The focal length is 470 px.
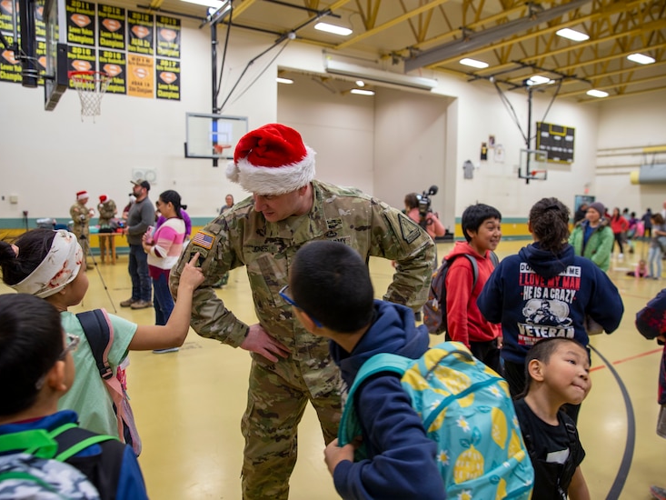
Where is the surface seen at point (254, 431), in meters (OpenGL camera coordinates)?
(-0.32, -0.75, -1.94)

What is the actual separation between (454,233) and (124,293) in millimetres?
11969

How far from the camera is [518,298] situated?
2.24 meters

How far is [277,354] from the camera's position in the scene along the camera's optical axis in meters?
1.87

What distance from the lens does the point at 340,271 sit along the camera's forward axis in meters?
1.06

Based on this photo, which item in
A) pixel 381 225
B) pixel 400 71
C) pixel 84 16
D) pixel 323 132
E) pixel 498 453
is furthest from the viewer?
pixel 323 132

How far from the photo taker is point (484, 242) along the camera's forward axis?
2740mm

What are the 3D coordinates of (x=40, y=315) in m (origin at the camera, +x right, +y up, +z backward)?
(-0.57, -0.13, -0.92)

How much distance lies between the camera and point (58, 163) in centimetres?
1070

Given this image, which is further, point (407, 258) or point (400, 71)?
point (400, 71)

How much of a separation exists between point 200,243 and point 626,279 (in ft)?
33.3

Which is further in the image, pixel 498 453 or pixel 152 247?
pixel 152 247

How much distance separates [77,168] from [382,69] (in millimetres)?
9246

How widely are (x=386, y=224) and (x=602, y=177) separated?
2190cm

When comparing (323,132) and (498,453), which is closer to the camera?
(498,453)

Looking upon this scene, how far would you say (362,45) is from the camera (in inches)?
562

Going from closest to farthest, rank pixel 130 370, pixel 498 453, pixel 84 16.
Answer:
pixel 498 453, pixel 130 370, pixel 84 16

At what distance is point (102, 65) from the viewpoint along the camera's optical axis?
1082 centimetres

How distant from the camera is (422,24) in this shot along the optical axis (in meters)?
13.4

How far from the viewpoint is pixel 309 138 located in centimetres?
1836

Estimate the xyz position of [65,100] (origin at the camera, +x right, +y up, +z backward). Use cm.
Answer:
(-606, 339, -1064)

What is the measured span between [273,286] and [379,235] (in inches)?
19.8

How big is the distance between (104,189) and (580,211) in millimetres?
10091
